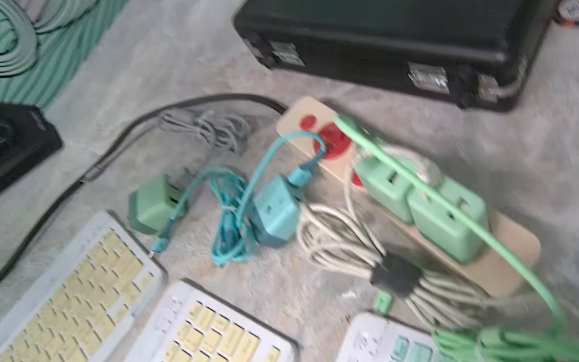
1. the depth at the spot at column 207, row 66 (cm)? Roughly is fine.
52 centimeters
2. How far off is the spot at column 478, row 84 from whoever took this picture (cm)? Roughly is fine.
26 centimeters
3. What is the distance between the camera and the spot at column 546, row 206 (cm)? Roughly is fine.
22 centimeters
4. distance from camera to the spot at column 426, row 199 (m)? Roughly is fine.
0.18 meters
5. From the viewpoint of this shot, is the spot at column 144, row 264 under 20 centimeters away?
No
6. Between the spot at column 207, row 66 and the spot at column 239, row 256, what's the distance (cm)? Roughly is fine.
31 centimeters
